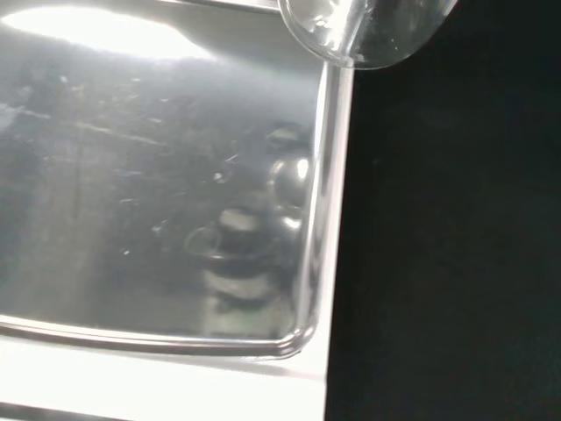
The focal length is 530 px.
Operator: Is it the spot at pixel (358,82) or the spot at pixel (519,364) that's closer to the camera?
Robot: spot at pixel (519,364)
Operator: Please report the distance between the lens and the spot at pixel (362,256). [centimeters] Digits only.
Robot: 27.4
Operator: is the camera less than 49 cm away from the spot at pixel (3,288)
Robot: Yes.
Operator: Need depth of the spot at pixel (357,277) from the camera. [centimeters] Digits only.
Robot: 27.0
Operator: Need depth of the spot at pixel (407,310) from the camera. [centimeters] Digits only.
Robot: 26.6
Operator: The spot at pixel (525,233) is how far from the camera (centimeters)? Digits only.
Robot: 28.5
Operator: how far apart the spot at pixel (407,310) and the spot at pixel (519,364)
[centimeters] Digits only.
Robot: 5.8
